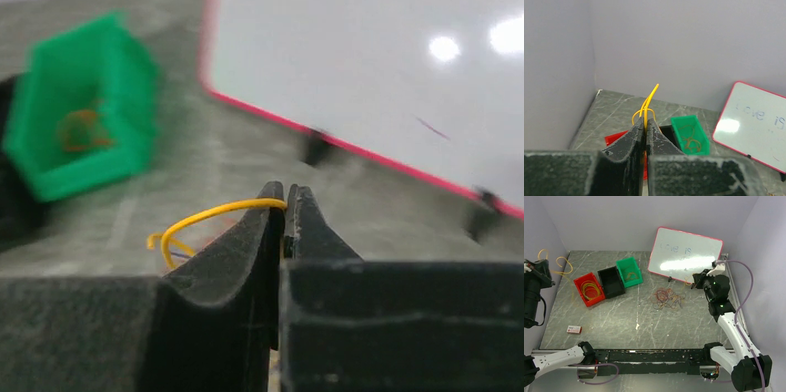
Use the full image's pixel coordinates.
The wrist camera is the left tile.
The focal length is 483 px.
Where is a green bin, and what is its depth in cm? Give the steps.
Pixel: (90, 166)
Edges: (0, 146), (159, 77)
Span in the image = sqrt((159 - 0)**2 + (146 - 77)**2) = 173 px
Real span ~ 17.6 cm
Distance from the camera = focal length * real span / span in the image = 483 * 17.6 / 173 = 49.1 cm
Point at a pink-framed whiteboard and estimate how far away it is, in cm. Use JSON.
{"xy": [495, 39], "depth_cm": 32.2}
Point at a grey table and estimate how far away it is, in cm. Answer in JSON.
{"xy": [384, 193], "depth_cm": 40.6}
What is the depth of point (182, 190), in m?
0.476
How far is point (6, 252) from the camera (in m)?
0.511
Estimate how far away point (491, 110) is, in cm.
32.9
